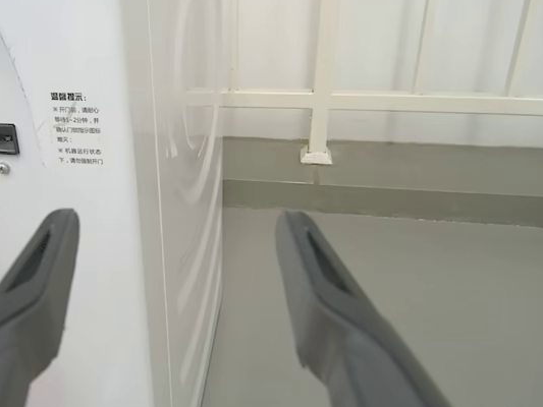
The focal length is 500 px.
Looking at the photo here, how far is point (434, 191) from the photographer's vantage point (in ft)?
3.858

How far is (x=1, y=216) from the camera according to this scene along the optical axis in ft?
1.117

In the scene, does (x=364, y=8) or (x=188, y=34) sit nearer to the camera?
(x=188, y=34)

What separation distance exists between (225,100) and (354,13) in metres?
0.343

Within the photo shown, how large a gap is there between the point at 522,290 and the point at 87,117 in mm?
914

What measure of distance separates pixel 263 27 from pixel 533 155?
0.720 m

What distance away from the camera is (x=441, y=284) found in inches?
39.44

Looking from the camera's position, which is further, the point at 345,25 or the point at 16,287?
the point at 345,25

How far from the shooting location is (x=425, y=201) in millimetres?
1187

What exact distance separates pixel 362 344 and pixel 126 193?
0.833 feet

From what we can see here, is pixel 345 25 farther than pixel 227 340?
Yes

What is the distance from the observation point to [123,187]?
1.001 ft

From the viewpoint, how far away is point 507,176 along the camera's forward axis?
1246 mm

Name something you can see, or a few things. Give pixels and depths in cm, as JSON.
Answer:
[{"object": "white railing", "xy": [478, 102], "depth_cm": 115.4}]

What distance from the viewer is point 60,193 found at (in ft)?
1.008

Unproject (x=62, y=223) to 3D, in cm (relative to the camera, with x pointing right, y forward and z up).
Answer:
(-4.1, 9.5, -0.4)

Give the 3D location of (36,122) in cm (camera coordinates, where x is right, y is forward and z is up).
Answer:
(-14.4, 28.3, 4.9)

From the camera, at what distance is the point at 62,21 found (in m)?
0.253
